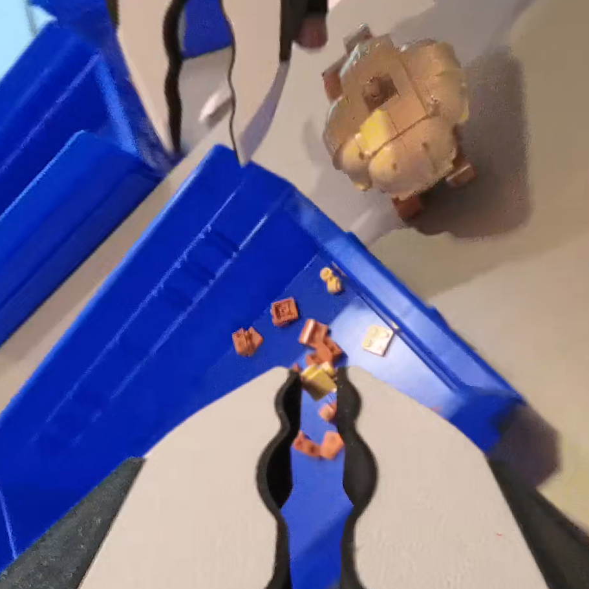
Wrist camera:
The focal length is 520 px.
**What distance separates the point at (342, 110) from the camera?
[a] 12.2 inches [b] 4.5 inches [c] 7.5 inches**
[a]

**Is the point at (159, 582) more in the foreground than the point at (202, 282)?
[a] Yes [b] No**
[a]

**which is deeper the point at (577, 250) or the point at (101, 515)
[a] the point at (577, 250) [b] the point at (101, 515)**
[a]

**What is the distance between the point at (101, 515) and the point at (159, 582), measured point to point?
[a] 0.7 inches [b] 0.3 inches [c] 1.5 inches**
[a]

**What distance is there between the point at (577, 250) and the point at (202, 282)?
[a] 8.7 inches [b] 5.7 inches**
[a]

